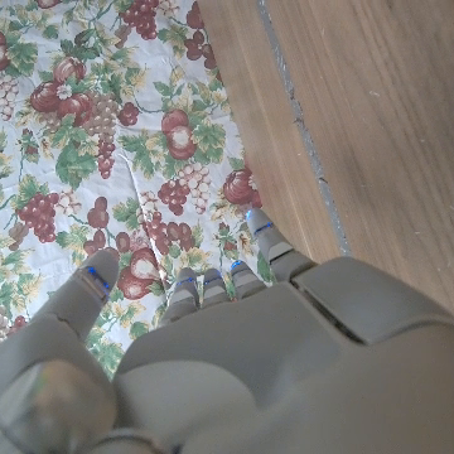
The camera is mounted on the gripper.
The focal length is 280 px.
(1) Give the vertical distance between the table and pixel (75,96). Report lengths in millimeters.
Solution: 283
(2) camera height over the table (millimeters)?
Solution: 124
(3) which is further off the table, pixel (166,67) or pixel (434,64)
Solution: pixel (166,67)
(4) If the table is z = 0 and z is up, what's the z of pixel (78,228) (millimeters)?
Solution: 335
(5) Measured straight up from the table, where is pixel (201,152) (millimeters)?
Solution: 79
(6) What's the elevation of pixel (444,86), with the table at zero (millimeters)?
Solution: 0
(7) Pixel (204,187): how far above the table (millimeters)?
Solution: 93
